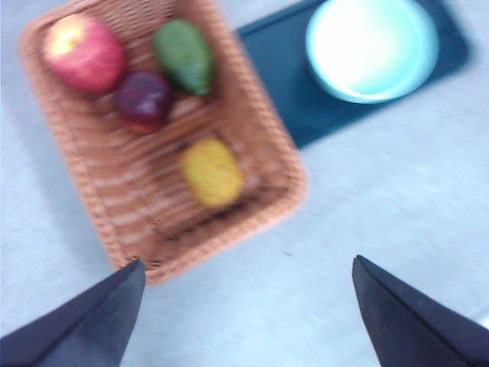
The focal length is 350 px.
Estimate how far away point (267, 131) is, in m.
0.340
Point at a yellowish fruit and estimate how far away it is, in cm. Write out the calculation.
Position in the image: (211, 173)
Edges: (197, 141), (229, 205)
Size in the image = √((229 − 197)² + (205 − 141)²) = 72 px
Physical size ≈ 7.1 cm
Depth = focal length × physical size ÷ size in the image = 350 × 7.1 ÷ 72 = 34.5 cm
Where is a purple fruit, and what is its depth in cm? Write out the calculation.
Position in the image: (141, 99)
Edges: (130, 124), (158, 75)
Size in the image = √((158 − 130)² + (124 − 75)²) = 56 px
Physical size ≈ 5.6 cm
Depth = focal length × physical size ÷ size in the image = 350 × 5.6 ÷ 56 = 35.0 cm
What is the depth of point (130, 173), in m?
0.383
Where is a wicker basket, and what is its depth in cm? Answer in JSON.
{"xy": [99, 199], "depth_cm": 32.9}
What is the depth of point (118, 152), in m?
0.386
